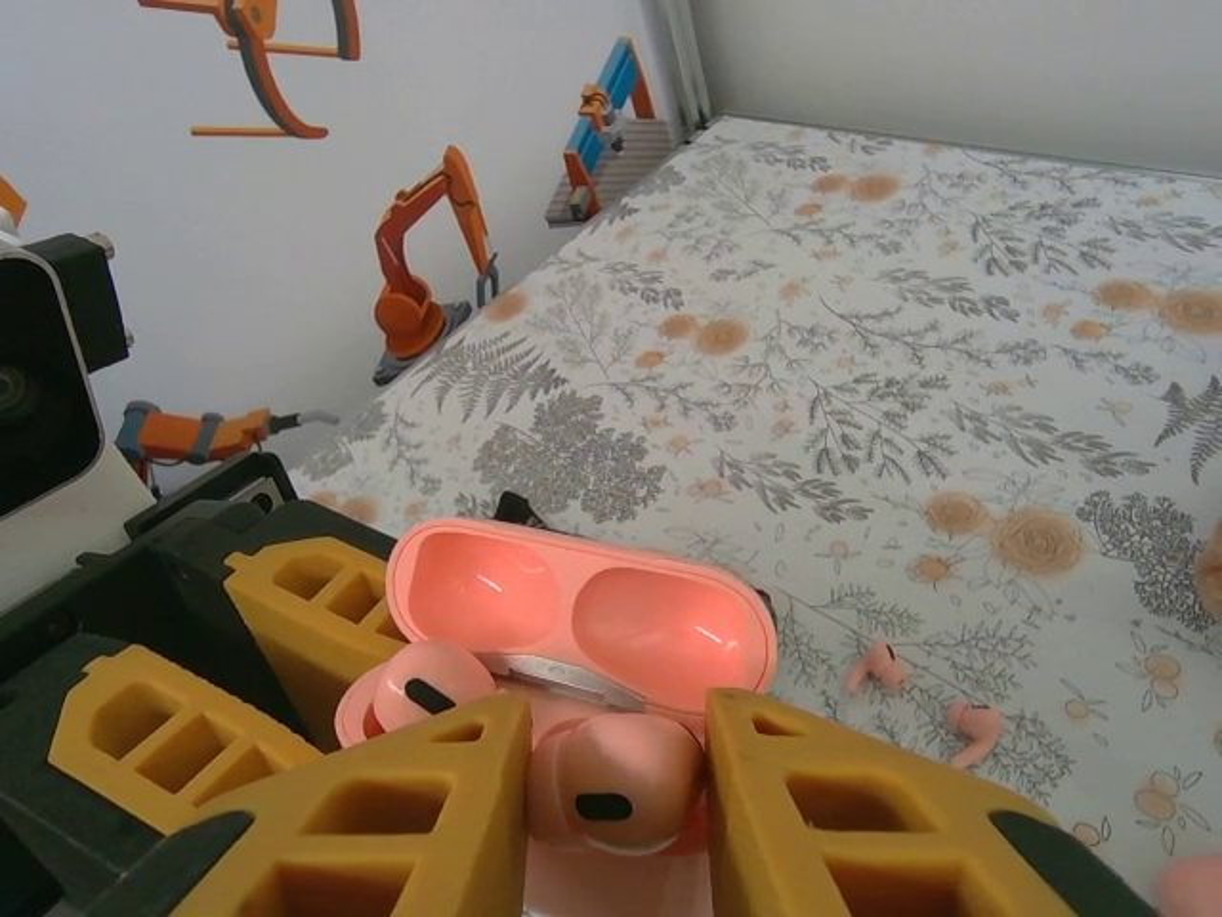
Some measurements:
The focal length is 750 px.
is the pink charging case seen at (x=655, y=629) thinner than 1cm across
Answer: No
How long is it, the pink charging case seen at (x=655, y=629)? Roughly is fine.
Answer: Roughly 6cm
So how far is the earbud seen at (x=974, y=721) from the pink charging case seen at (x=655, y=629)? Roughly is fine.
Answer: Roughly 28cm
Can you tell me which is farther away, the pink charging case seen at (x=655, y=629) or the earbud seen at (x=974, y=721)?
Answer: The earbud
